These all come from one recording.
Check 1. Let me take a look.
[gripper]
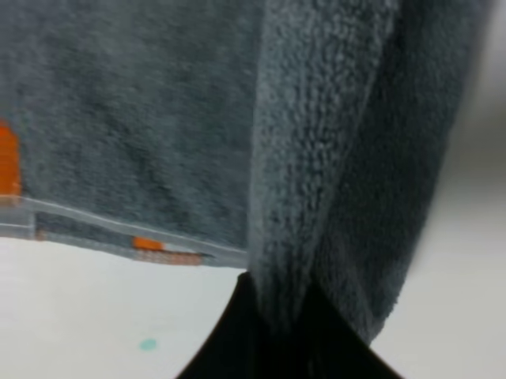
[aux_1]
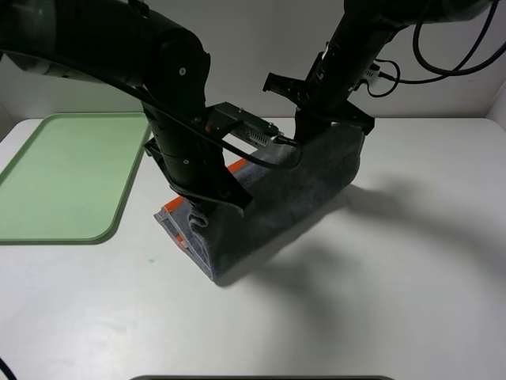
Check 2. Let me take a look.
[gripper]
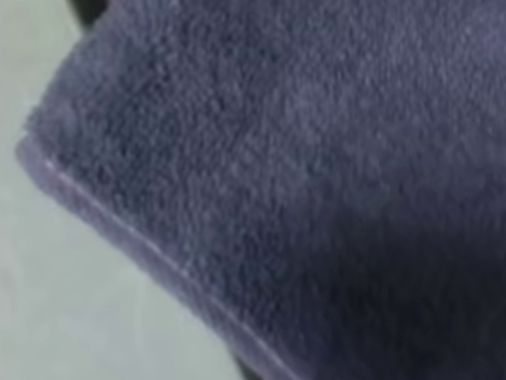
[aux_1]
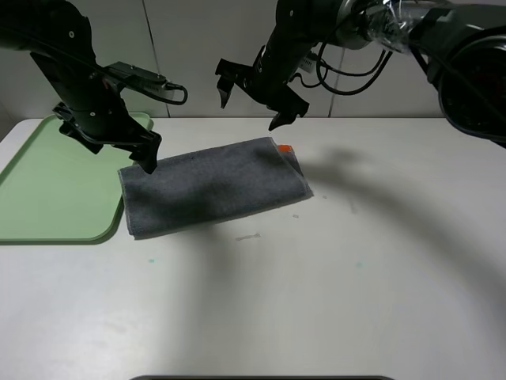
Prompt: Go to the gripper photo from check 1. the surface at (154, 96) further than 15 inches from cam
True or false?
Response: false

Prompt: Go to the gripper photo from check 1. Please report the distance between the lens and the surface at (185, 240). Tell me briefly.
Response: It's 8.6 inches away.

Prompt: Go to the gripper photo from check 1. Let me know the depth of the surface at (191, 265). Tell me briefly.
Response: Maybe 9.0 inches.

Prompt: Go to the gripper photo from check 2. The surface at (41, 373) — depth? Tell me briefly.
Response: Approximately 9.3 inches.

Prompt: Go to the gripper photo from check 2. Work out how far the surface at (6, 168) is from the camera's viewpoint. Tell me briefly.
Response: Maybe 9.1 inches.

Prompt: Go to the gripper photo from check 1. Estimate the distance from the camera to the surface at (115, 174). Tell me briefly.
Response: The camera is 8.3 inches from the surface at (115, 174).

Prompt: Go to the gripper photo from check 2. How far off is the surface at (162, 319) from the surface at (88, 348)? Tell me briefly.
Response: That's roughly 0.7 inches.

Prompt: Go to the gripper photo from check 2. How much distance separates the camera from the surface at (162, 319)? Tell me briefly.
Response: It's about 9.1 inches away.

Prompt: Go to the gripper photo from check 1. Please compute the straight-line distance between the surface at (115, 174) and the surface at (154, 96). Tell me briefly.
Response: It's about 1.5 inches.

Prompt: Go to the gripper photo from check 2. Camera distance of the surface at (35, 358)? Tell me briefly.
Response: That's 9.3 inches.

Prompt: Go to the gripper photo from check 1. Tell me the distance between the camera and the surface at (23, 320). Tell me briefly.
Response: The depth is 9.6 inches.

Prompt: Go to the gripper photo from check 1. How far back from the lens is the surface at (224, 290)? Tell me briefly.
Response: Depth: 9.1 inches.

